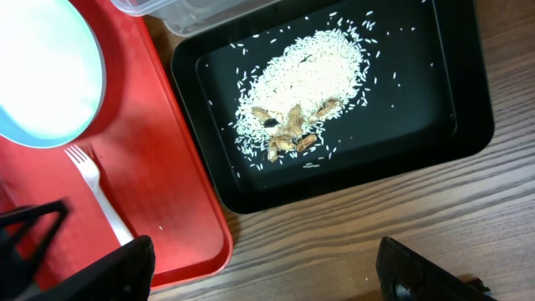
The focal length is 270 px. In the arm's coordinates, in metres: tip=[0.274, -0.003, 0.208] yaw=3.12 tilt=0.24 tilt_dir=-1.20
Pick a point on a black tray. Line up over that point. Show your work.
Black tray: at (390, 140)
Where the gripper would land: (283, 142)
Error right in the picture ≈ 0.115 m
Error up in the picture ≈ 0.003 m
Picture right, in the arm's axes = (cos(yaw), sin(yaw)) = (cos(3.12), sin(3.12)) = (-1.000, 0.022)
Picture up, in the arm's axes = (-sin(yaw), cos(yaw)) = (-0.022, -1.000)
Move = error right * picture right + error up * picture up = 0.115 * (-1.000, 0.022) + 0.003 * (-0.022, -1.000) = (-0.115, 0.000) m
New position = tip + move = (0.274, -0.003) + (-0.115, 0.000) = (0.159, -0.003) m
Distance to move = sqrt((-0.115)^2 + 0.000^2) = 0.115 m
Lined up already (within 0.02 m)? 0.115 >= 0.02, so no
